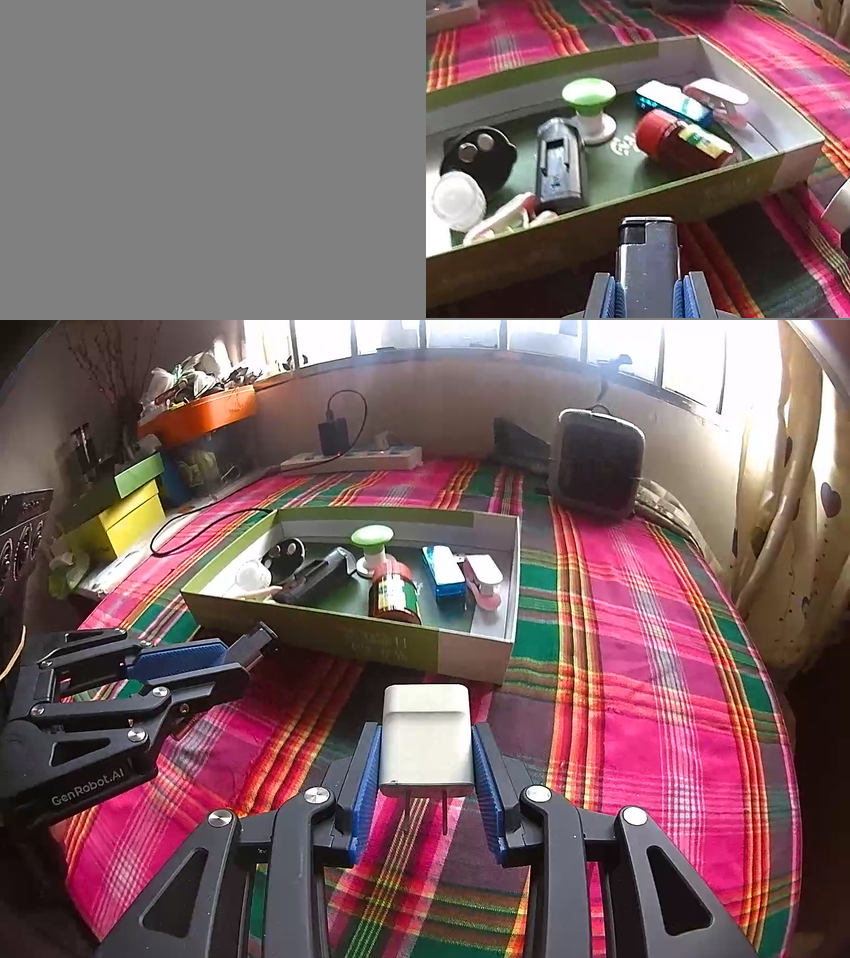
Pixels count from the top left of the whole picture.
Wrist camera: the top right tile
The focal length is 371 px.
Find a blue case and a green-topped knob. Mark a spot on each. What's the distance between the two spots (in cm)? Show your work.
Blue case: pixel (673, 101), depth: about 24.8 cm
Green-topped knob: pixel (589, 98), depth: about 21.9 cm
Gap in the image plane: about 5.3 cm
Depth gap = 24.8 - 21.9 = 2.9 cm
Distance = sqrt(gap in the image plane^2 + depth gap^2) = sqrt(5.3^2 + 2.9^2) = 6.0 cm
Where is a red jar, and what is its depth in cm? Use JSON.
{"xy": [682, 140], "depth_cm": 19.6}
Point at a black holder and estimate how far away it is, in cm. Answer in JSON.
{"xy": [557, 164], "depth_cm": 19.1}
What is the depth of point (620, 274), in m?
0.119
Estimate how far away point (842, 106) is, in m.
0.299
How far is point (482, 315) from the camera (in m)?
0.152
